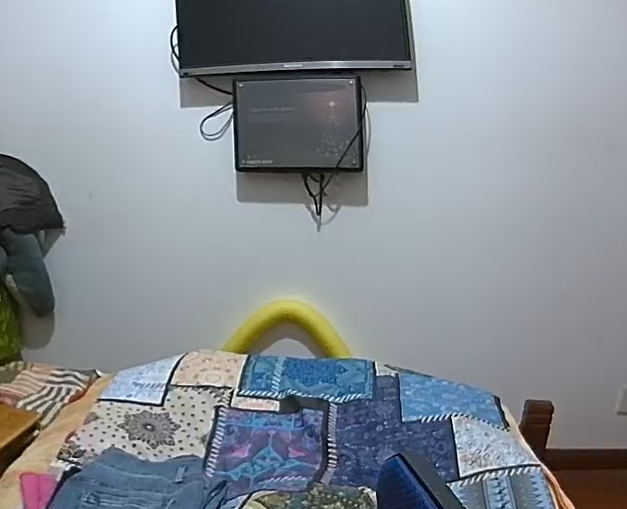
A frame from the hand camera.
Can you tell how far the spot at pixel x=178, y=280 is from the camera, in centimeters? about 183 cm
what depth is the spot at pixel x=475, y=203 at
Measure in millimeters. about 1701 mm
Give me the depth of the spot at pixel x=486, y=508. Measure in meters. about 0.66 m
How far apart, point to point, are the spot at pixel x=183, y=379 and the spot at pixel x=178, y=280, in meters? about 0.86 m
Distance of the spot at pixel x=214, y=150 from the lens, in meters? about 1.75 m
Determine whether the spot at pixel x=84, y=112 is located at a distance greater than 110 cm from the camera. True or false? true
